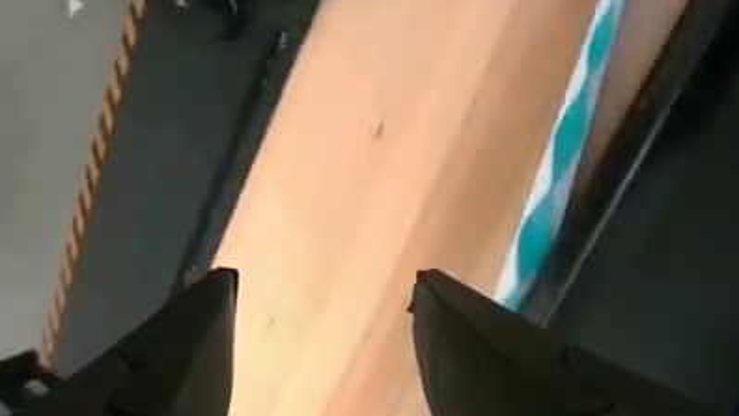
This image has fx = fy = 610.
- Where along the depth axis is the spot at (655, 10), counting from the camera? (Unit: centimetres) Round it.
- 20 centimetres
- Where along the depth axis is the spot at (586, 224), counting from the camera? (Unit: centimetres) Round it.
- 20 centimetres
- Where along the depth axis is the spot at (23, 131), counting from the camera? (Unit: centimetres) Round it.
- 130 centimetres
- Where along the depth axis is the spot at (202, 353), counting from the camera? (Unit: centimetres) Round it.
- 8 centimetres
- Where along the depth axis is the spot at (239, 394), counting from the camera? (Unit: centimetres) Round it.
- 27 centimetres
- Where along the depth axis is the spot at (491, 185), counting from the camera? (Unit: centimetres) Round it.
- 22 centimetres
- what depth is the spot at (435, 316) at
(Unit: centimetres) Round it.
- 9 centimetres
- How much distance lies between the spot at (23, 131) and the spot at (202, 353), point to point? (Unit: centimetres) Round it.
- 146 centimetres
